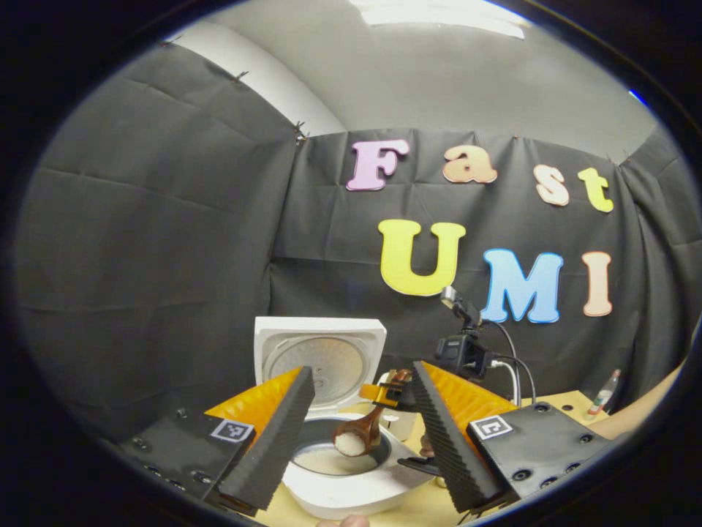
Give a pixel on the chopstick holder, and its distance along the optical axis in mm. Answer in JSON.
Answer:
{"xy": [403, 421], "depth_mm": 457}

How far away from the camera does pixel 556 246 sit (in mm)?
680

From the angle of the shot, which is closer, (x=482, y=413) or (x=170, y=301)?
(x=482, y=413)

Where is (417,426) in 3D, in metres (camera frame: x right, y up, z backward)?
(0.205, -0.583, -0.548)

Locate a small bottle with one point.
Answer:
[606,389]

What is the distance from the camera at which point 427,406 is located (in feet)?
0.304

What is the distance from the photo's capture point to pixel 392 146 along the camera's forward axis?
1032 mm

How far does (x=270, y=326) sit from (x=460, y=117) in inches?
110.45

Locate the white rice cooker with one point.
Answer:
[346,498]

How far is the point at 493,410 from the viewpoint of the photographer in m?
0.066

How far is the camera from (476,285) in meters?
0.794

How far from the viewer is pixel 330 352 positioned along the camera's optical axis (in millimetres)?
400

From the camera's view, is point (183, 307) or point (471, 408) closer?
point (471, 408)

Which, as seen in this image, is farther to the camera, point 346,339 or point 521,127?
point 521,127

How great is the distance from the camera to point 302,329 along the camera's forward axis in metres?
0.356

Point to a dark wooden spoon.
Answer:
[357,437]

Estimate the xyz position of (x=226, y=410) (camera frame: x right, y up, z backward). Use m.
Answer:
(-0.058, -0.076, -0.076)

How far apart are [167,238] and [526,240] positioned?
130.4cm

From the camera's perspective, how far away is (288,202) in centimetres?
112.1

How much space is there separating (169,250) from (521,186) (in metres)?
1.391

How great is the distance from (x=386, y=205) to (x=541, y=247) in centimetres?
70.5
